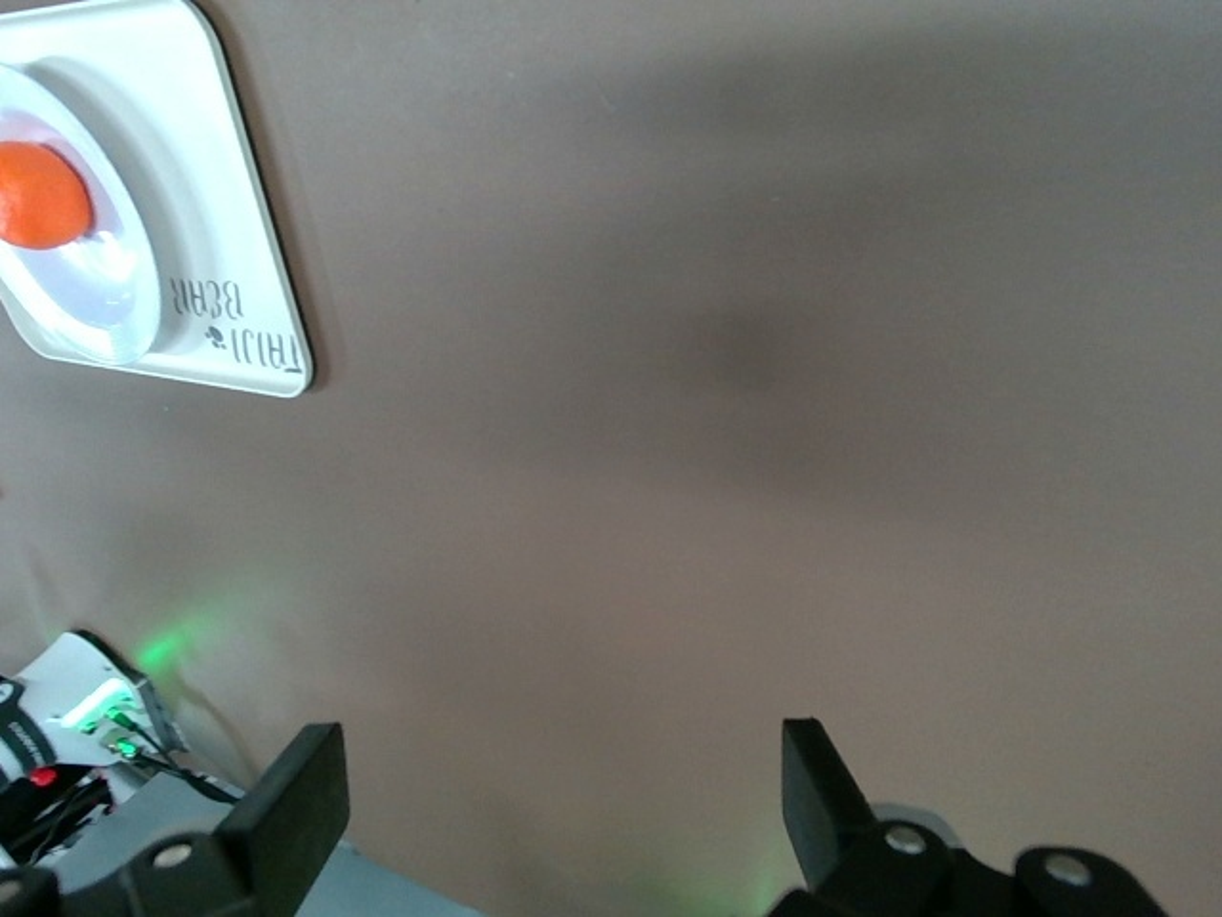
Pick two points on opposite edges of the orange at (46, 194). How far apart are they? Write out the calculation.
Actual size ~ 7.1 cm
Edges: (46, 148), (46, 247)
Apparent size = 247 - 148 = 99 px
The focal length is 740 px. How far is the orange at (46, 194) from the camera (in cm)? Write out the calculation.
Depth = focal length * actual size / apparent size = 740 * 7.1 / 99 = 53.1 cm
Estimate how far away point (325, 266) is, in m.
0.50
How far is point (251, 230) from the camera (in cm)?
51.0
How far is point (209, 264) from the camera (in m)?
0.55
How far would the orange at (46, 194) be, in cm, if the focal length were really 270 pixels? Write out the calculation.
Depth = focal length * actual size / apparent size = 270 * 7.1 / 99 = 19.4 cm
